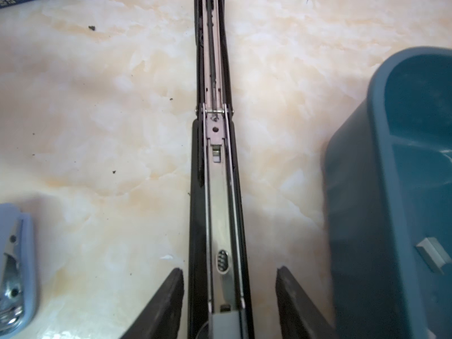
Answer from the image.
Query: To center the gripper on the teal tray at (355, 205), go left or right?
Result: Right for the teal tray at (355, 205).
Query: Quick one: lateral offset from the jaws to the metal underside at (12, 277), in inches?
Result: Probably 4.5 inches to the left.
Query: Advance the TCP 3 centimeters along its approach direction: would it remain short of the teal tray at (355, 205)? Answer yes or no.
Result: no
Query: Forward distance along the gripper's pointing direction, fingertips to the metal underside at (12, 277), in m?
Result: Approx. 0.005 meters.
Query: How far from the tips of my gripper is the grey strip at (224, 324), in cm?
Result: The grey strip at (224, 324) is 1.7 centimeters away.
